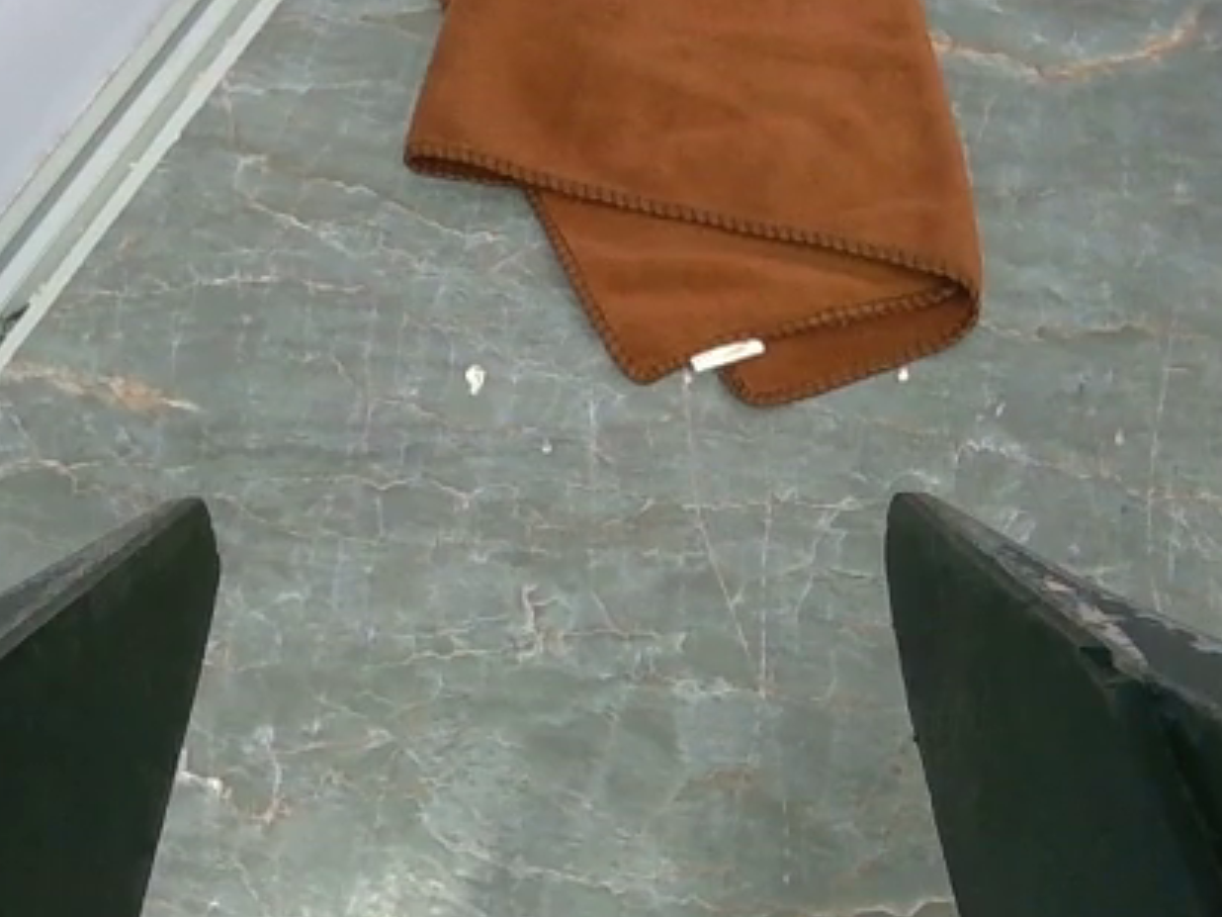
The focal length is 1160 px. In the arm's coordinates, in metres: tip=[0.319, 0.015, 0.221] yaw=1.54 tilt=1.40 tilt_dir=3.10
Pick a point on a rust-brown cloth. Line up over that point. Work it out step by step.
Rust-brown cloth: pixel (710, 48)
Where the gripper would land: (536, 798)
Error right in the image ≈ 0.065 m
Error up in the image ≈ 0.264 m
Image right, in the arm's axes = (cos(yaw), sin(yaw)) = (cos(1.54), sin(1.54)) = (0.031, 1.000)
Image up, in the arm's axes = (-sin(yaw), cos(yaw)) = (-1.000, 0.031)
Move = error right · image right + error up · image up = 0.065 · (0.031, 1.000) + 0.264 · (-1.000, 0.031) = (-0.262, 0.073) m
Target = tip + move = (0.319, 0.015) + (-0.262, 0.073) = (0.057, 0.088) m
Distance to move = √((-0.262)² + 0.073²) = 0.272 m
Already lined up (within 0.02 m)? 0.272 ≥ 0.02, so no
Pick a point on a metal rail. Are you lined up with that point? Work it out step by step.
Metal rail: pixel (43, 286)
Where the gripper would land: (536, 798)
Error right in the image ≈ -0.176 m
Error up in the image ≈ 0.174 m
Image right, in the arm's axes = (cos(yaw), sin(yaw)) = (cos(1.54), sin(1.54)) = (0.031, 1.000)
Image up, in the arm's axes = (-sin(yaw), cos(yaw)) = (-1.000, 0.031)
Move = error right · image right + error up · image up = -0.176 · (0.031, 1.000) + 0.174 · (-1.000, 0.031) = (-0.179, -0.171) m
Target = tip + move = (0.319, 0.015) + (-0.179, -0.171) = (0.140, -0.156) m
Distance to move = √((-0.179)² + (-0.171)²) = 0.248 m
Lined up (within 0.02 m)? 0.248 ≥ 0.02, so no
